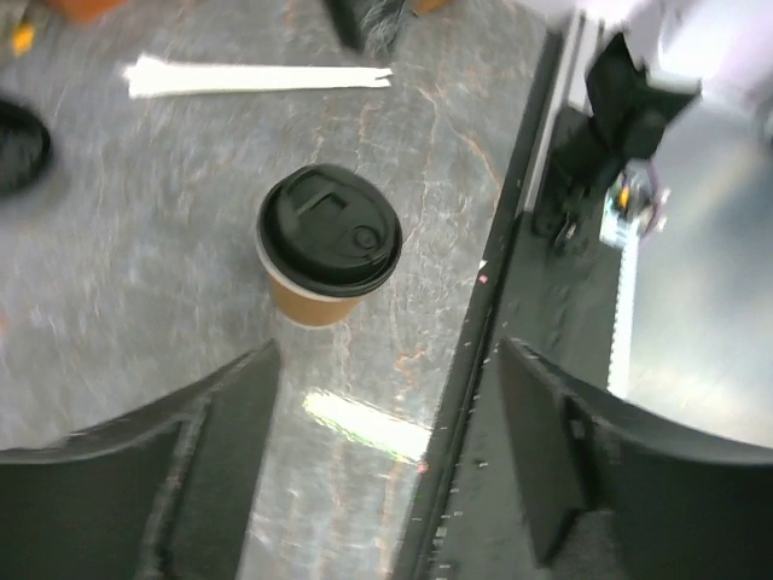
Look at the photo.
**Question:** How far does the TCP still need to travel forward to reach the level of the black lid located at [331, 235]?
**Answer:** ~117 mm.

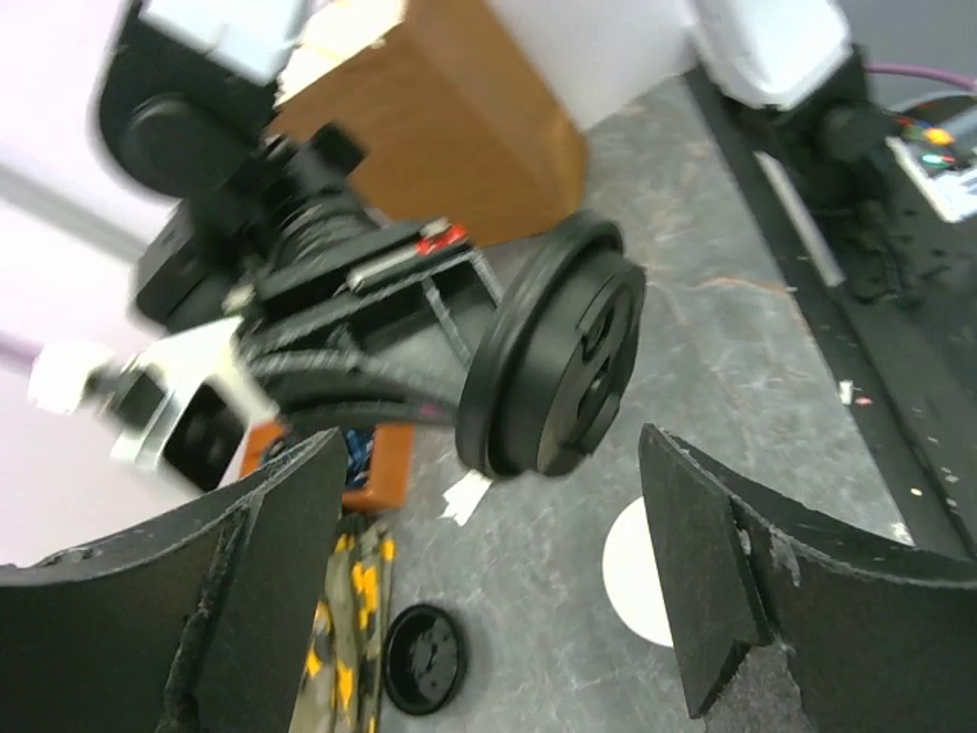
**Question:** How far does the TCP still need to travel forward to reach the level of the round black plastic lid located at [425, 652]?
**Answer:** ~61 mm.

